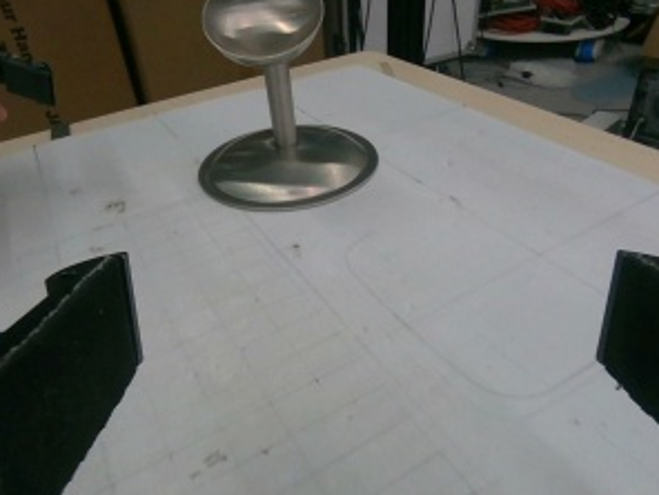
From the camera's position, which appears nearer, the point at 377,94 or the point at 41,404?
the point at 41,404

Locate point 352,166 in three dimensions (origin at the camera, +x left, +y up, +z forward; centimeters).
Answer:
(-1.8, 6.3, 37.8)

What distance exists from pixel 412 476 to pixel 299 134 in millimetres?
311

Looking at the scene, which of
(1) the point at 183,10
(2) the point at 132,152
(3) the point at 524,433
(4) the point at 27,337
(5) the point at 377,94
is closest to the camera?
(4) the point at 27,337

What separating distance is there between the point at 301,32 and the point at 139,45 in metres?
1.59

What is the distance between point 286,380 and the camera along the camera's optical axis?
0.735ft

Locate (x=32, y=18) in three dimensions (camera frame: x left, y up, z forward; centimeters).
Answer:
(95.4, 73.3, 152.0)

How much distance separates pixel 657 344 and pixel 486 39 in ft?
9.45

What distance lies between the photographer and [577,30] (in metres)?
2.42

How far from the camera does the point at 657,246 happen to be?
0.28m

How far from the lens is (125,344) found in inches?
3.31

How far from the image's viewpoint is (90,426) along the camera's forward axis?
73 mm

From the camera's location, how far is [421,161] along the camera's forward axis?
1.277ft

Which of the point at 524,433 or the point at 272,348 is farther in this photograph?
the point at 272,348

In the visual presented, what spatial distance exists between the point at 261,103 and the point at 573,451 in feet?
1.44

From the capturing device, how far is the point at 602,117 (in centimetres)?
157.5

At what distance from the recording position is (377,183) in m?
0.37

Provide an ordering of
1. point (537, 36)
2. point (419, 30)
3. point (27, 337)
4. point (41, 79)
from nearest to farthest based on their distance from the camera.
1. point (27, 337)
2. point (41, 79)
3. point (419, 30)
4. point (537, 36)

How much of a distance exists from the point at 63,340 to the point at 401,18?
1431mm

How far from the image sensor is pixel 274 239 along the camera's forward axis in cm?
31.6

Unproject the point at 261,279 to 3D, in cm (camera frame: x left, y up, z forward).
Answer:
(4.0, -1.9, 28.5)

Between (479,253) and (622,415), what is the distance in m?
0.12

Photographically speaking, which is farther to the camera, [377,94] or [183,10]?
[183,10]
